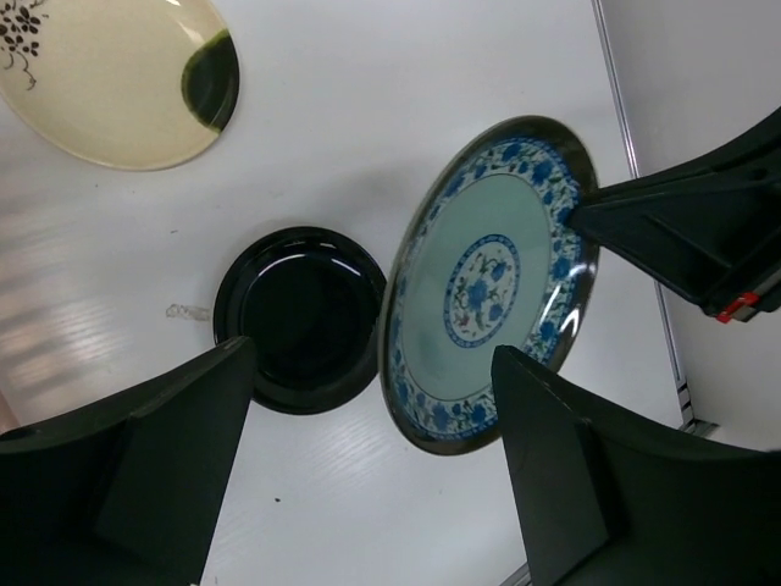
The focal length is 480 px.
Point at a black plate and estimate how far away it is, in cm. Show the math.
Position in the image: (302, 292)
Opposite edges: (288, 411), (306, 227)
Size in the image = √((306 - 288)² + (411 - 227)²) = 185 px
True size ≈ 14.6 cm
Depth = focal length · true size / size in the image = 480 · 14.6 / 185 = 37.9 cm
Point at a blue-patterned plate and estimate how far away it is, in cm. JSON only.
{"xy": [492, 271], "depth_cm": 22.4}
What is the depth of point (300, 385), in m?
0.384
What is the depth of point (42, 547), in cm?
6.4
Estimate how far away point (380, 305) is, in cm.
41.5
